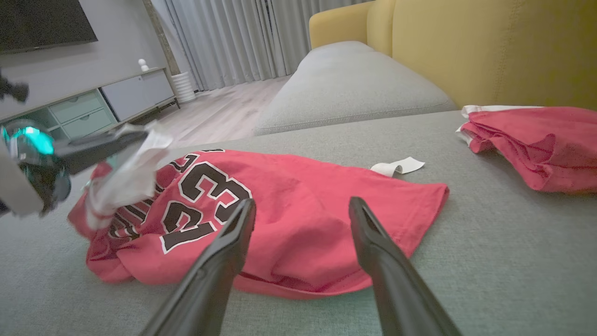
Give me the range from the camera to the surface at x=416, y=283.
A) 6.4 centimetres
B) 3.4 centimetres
A)
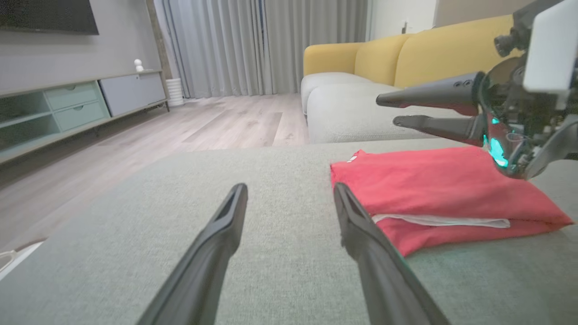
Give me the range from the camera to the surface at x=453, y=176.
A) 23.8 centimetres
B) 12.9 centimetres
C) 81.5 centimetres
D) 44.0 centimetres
A)
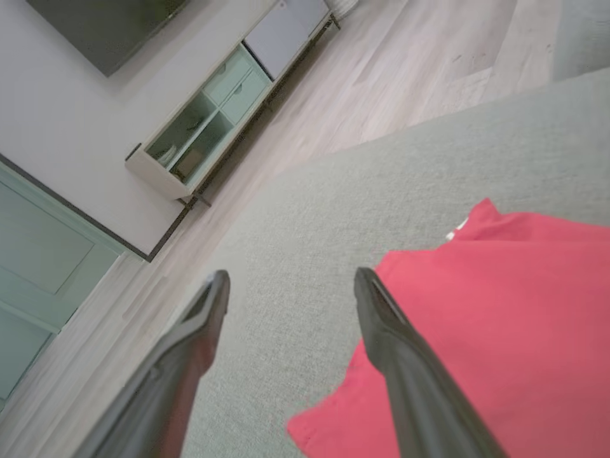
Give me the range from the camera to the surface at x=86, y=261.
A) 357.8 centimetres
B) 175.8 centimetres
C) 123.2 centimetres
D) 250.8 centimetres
D)
